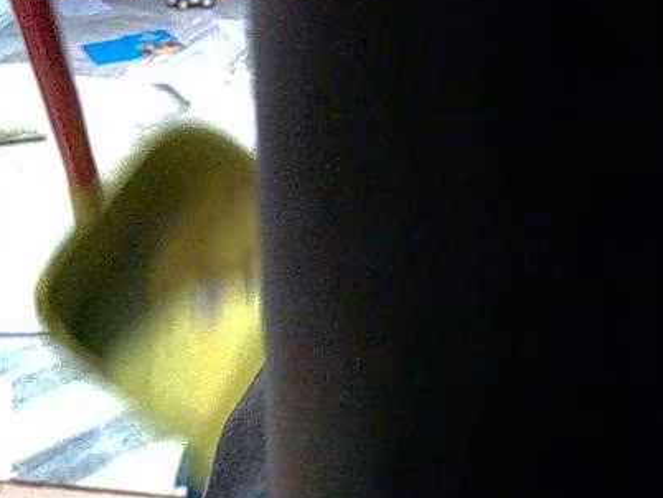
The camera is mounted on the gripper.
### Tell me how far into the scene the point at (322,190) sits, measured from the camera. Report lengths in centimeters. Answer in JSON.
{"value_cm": 6.1}

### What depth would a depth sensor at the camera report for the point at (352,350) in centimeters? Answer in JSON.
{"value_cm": 6.3}

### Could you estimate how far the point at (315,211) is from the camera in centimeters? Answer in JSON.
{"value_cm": 6.2}

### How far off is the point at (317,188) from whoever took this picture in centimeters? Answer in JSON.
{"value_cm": 6.1}

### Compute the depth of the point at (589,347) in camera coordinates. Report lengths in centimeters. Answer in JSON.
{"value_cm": 6.0}

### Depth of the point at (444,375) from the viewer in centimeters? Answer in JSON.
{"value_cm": 6.2}

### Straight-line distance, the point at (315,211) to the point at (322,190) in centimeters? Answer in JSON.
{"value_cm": 0.2}

